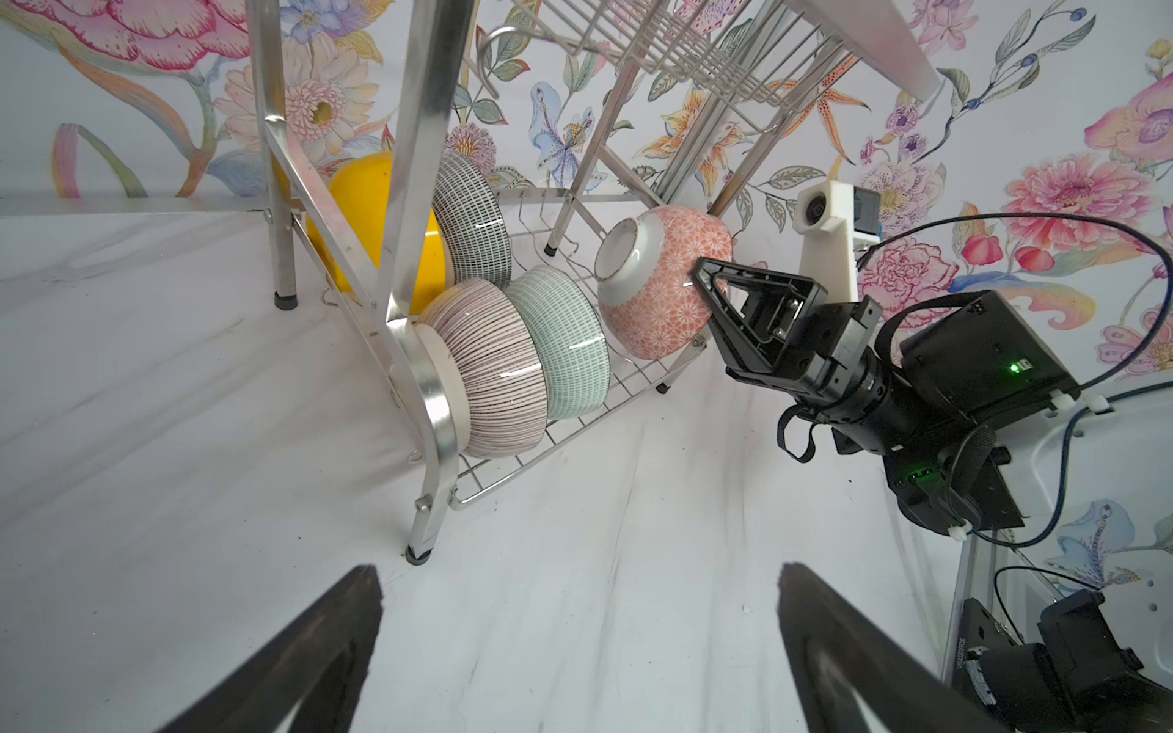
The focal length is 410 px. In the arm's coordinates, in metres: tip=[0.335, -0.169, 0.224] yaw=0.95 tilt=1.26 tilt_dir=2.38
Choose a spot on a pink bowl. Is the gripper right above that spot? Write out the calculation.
Pink bowl: pixel (654, 309)
Spot straight below the gripper: (429, 706)
Offset right in the image ≈ 0.079 m
Offset up in the image ≈ 0.188 m
Image right, in the arm's axes = (cos(yaw), sin(yaw)) = (cos(0.95), sin(0.95)) = (0.582, 0.813)
Image up, in the arm's axes = (-sin(yaw), cos(yaw)) = (-0.813, 0.582)
Move = offset right * image right + offset up * image up = 0.079 * (0.582, 0.813) + 0.188 * (-0.813, 0.582) = (-0.107, 0.174) m
Target = tip + move = (0.335, -0.169) + (-0.107, 0.174) = (0.228, 0.005) m
Distance to move = sqrt((-0.107)^2 + 0.174^2) = 0.204 m
Lined up (within 0.02 m)? 0.204 >= 0.02, so no
